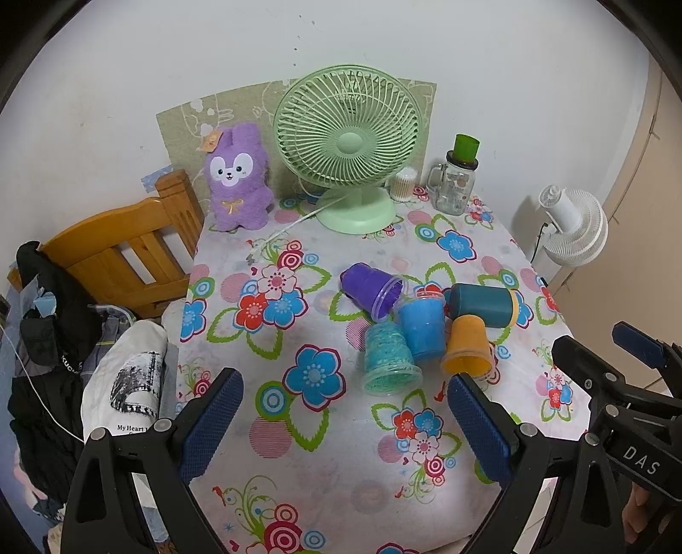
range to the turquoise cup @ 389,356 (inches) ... 11.7
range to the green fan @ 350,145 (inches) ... 12.4
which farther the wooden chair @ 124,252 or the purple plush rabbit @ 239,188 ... wooden chair
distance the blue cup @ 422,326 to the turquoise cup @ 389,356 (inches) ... 2.6
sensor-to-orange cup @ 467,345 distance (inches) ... 11.9
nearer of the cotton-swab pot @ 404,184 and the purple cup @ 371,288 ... purple cup
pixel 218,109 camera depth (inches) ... 14.9
